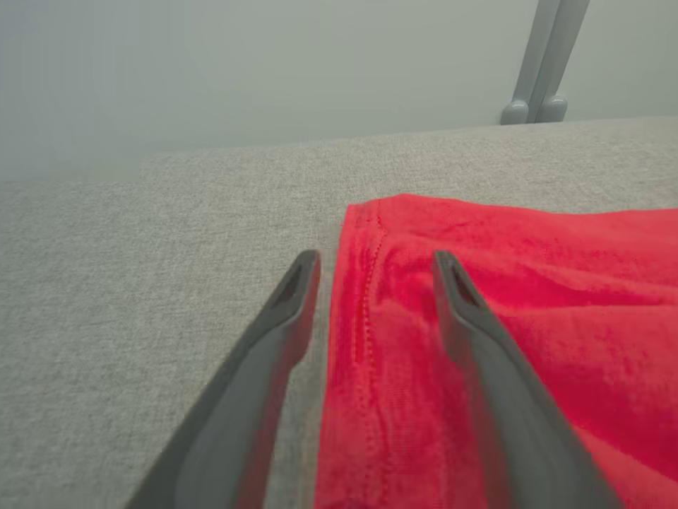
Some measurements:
Of pixel (465, 160) and the garment at pixel (585, 297), the shallower in depth is the garment at pixel (585, 297).
Of pixel (409, 120) and pixel (392, 404), the shallower in depth is pixel (392, 404).
Of pixel (308, 109) and pixel (664, 215), the shallower in depth is pixel (664, 215).
Of pixel (84, 83) and pixel (651, 278), the shallower in depth is pixel (651, 278).
The Euclidean distance from pixel (409, 120) to the garment at pixel (585, 297) measures 17.7 in.
The estimated distance from pixel (392, 404) to pixel (651, 278) is 4.5 in.
